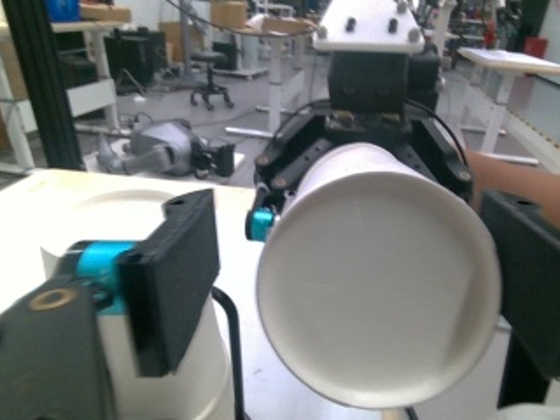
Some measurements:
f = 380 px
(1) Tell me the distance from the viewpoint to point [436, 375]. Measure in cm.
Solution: 8.2
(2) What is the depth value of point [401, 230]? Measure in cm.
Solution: 7.8
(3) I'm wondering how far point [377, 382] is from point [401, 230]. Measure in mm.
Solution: 35
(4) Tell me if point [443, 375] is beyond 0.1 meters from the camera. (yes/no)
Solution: no
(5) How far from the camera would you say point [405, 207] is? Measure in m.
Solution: 0.076
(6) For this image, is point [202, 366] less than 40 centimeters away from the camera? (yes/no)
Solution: yes
